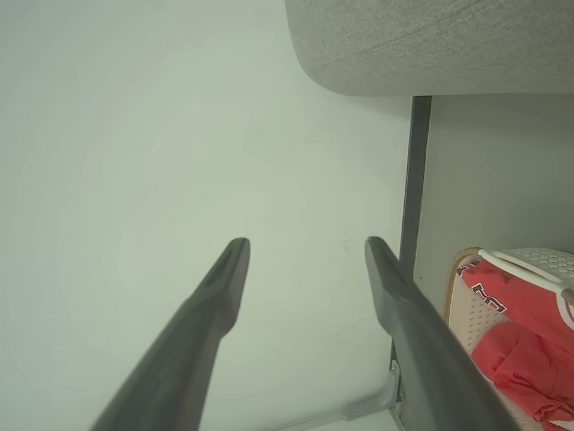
[INFO] the spot at pixel (459, 181) distance from lens: 583 millimeters
[INFO] greater camera distance (the spot at pixel (66, 393), the spot at pixel (120, 152)): The spot at pixel (66, 393)
[INFO] the spot at pixel (146, 84) z-depth: 534 millimeters
